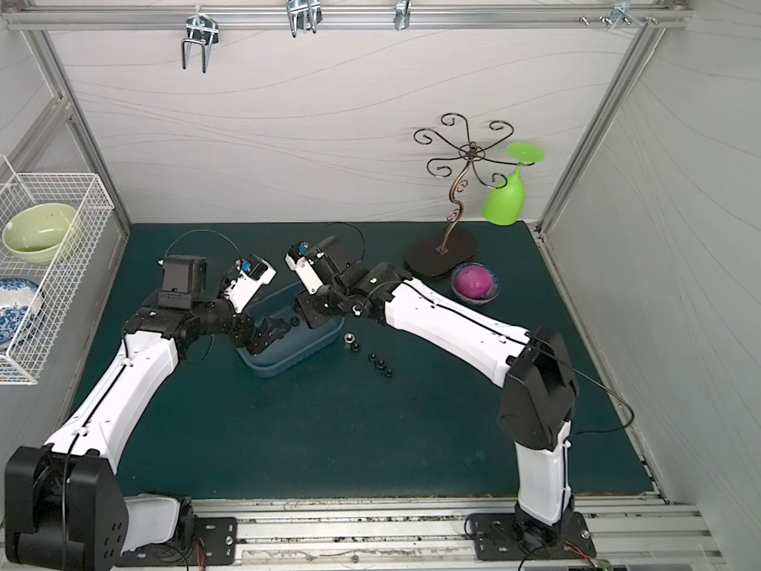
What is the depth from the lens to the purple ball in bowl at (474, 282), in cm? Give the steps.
Edges: (457, 264), (492, 300)
Actual size ≈ 11.8 cm
Size in the image = sqrt((492 - 457)^2 + (300 - 264)^2) = 50 px
Focal length ≈ 440 px
Depth = focal length * actual size / size in the image = 440 * 11.8 / 50 = 103.8 cm
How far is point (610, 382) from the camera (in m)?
0.996
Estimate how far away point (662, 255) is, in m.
0.846
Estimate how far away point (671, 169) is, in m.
0.827
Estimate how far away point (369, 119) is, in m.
0.998
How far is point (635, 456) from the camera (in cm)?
85.1
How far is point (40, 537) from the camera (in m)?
0.422
